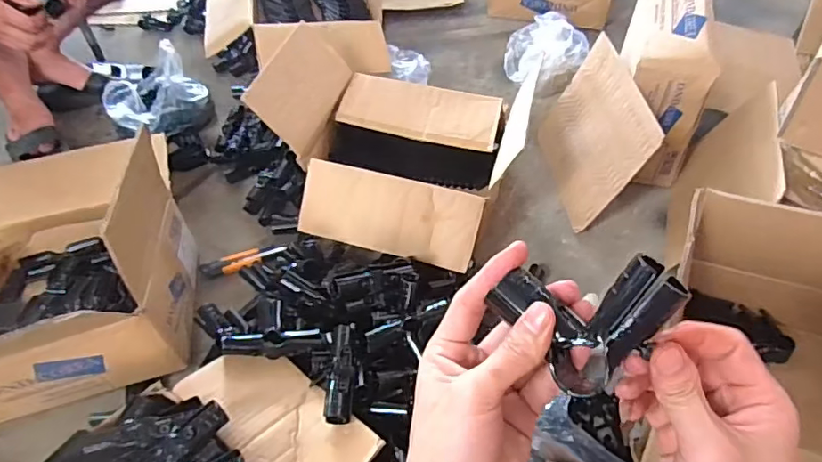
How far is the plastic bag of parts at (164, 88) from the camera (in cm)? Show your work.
Endpoints: (120, 130), (192, 78)
Actual span ~ 18.7 cm
Apparent span = sqrt((192 - 120)**2 + (130 - 78)**2) = 89 px
Focal length ~ 540 px
Distance from the camera = focal length * actual span / apparent span = 540 * 18.7 / 89 = 113.5 cm
